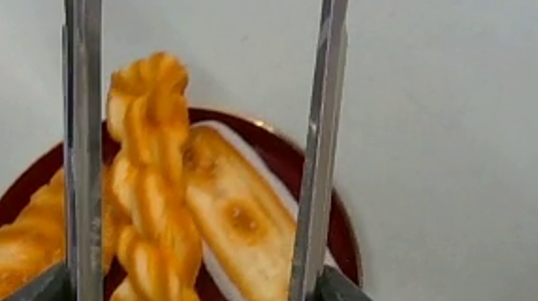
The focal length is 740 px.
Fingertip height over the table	14.0 inches
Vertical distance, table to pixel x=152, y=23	0.0 inches
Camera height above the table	19.4 inches
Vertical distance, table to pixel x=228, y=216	1.9 inches
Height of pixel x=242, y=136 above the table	0.9 inches
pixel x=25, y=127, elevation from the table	0.0 inches
